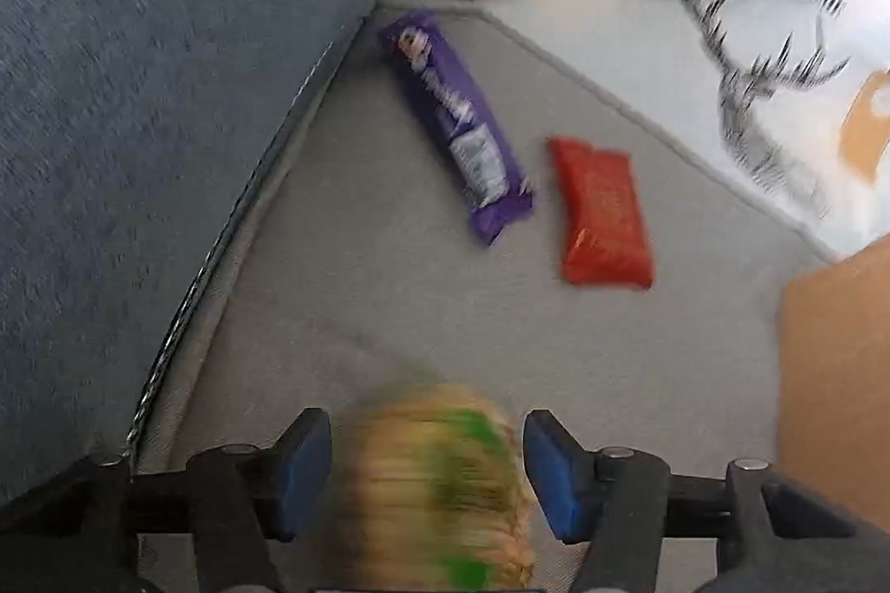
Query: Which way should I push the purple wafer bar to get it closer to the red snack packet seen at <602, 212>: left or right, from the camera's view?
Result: right
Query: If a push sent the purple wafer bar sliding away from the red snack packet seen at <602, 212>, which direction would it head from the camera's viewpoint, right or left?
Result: left
